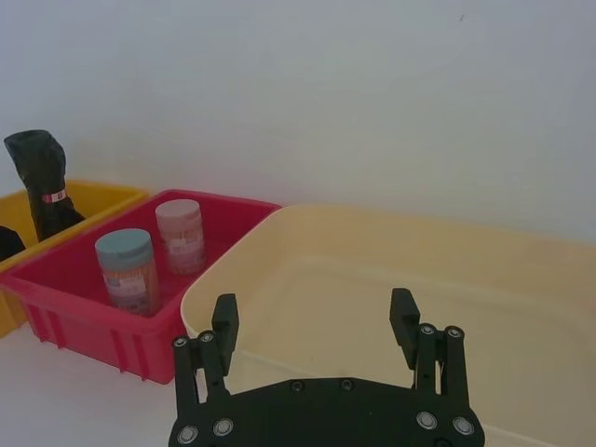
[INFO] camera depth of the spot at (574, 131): 34.4 centimeters
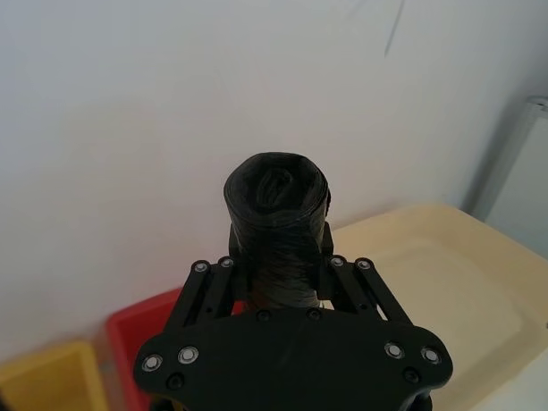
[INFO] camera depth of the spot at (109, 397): 34.2 centimeters
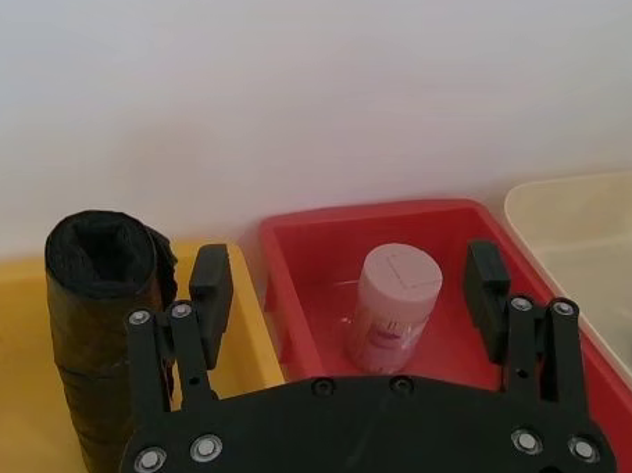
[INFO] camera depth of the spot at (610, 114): 45.8 centimeters
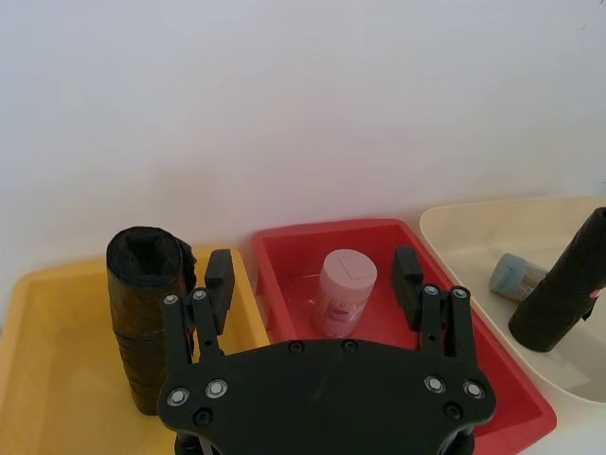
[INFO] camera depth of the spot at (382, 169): 40.4 centimeters
